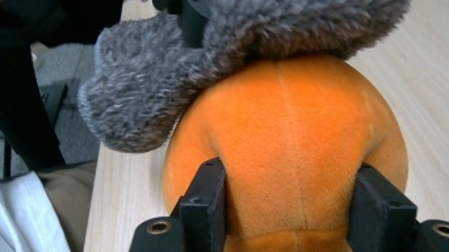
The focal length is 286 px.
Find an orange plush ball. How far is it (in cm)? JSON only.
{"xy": [286, 158], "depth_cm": 8.4}
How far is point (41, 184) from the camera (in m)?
0.31
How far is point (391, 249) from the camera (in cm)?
7.2
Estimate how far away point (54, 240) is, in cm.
27.2
